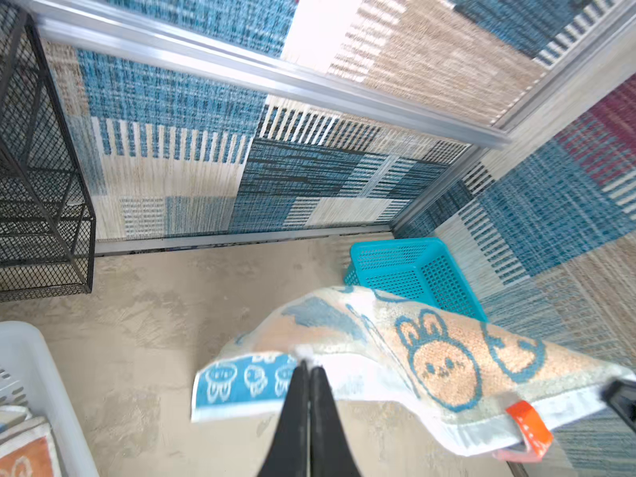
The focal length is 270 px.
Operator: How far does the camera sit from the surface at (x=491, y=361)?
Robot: Approximately 18.9 centimetres.
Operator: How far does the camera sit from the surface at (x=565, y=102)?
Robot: Approximately 53.1 centimetres.
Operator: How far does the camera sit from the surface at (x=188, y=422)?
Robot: Approximately 41.9 centimetres.
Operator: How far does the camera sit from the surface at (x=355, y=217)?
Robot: Approximately 80.6 centimetres.
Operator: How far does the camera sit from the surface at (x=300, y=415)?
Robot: Approximately 7.1 centimetres.
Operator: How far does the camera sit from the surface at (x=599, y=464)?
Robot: Approximately 54.7 centimetres.
